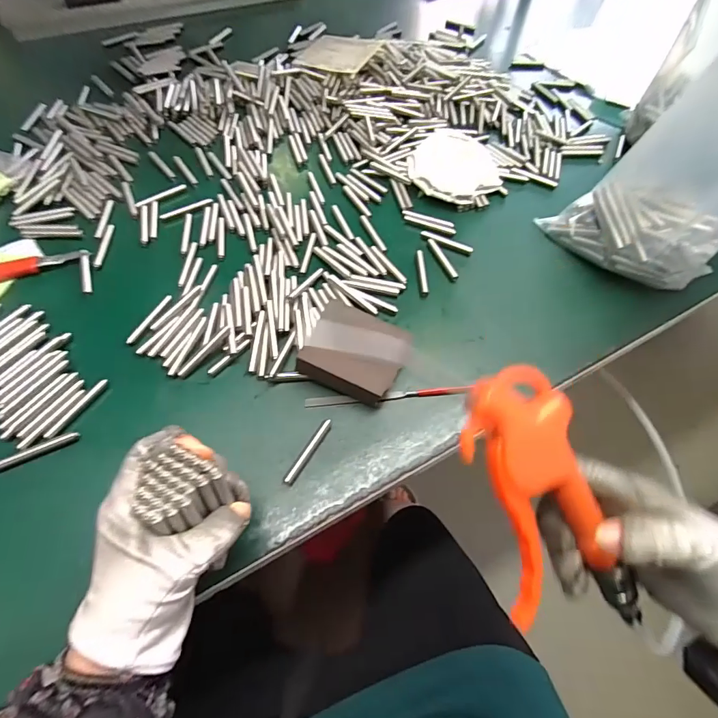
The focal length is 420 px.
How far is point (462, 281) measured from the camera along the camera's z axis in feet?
1.430

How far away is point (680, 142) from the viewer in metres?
0.351

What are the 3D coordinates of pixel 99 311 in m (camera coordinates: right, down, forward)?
(-0.242, -0.044, 0.391)

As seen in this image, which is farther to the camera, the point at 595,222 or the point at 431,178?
the point at 431,178

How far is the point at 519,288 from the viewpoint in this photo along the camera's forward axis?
1.438 ft

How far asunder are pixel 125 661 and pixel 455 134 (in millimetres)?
595

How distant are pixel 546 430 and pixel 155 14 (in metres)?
0.938

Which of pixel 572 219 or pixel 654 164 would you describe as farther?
pixel 572 219

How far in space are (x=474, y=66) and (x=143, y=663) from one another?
82.8 cm

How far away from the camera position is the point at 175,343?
0.373 metres

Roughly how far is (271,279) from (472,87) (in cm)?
47.2

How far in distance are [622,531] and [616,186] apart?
0.348 meters

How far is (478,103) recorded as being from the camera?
0.610 metres

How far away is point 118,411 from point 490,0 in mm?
1252

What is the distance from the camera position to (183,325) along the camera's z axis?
38.4 centimetres

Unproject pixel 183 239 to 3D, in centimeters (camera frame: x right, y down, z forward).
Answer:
(-18.6, -12.7, 44.4)

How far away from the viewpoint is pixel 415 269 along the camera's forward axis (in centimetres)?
43.8

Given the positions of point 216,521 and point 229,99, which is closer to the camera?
point 216,521

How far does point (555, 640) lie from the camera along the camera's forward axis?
3.353 ft

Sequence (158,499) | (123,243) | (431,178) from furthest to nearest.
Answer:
(431,178)
(123,243)
(158,499)

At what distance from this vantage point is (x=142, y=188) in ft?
1.597

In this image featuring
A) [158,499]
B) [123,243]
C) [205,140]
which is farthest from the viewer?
[205,140]

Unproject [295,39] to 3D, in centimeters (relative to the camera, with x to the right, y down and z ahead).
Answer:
(-10.9, -54.3, 71.2)
